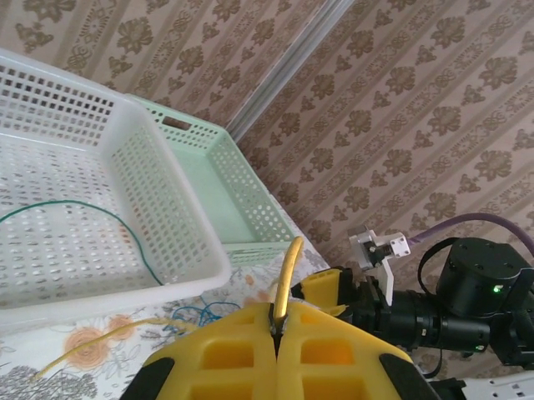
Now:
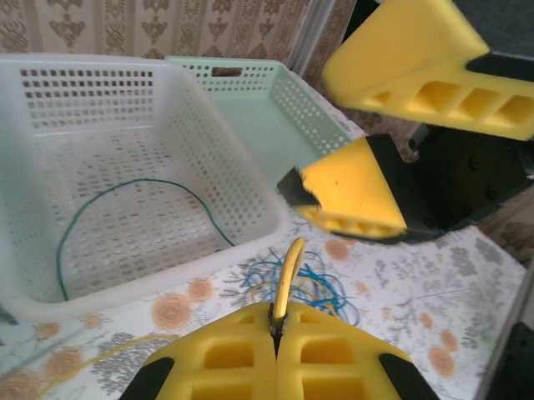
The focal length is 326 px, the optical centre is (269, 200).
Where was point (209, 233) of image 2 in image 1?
[138, 270]
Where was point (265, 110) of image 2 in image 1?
[202, 167]
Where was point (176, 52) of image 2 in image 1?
[131, 92]
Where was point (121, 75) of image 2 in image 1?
[82, 96]
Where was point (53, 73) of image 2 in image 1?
[11, 72]
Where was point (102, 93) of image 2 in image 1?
[55, 107]
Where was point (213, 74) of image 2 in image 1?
[163, 122]
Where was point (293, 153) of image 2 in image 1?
[221, 210]
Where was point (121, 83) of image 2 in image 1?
[78, 103]
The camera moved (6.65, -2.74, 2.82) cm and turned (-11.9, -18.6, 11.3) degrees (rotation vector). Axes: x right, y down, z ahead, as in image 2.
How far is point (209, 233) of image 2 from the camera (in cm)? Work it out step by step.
In image 1: (138, 270)
Lens distortion: small
With the camera's turn undone = (138, 270) rotated by (11.9, 18.6, -11.3) degrees = (260, 211)
Parallax in x = 260 - 209 = 51 px
Pixels from centre = 260 - 269 = -9 px
Depth = (focal length * move right - pixels from centre * move ahead) / parallax = (326 * 6.65 - (-9) * 2.82) / 51 = (2167.9 - (-25.38)) / 51 = 2193.28 / 51 = 43.0 cm
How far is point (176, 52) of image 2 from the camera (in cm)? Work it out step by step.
In image 1: (131, 92)
Lens distortion: small
With the camera's turn undone = (131, 92) rotated by (11.9, 18.6, -11.3) degrees = (213, 44)
Parallax in x = 213 - 176 = 37 px
Pixels from centre = 213 - 269 = -56 px
Depth = (focal length * move right - pixels from centre * move ahead) / parallax = (326 * 6.65 - (-56) * 2.82) / 37 = (2167.9 - (-157.92)) / 37 = 2325.82 / 37 = 62.9 cm
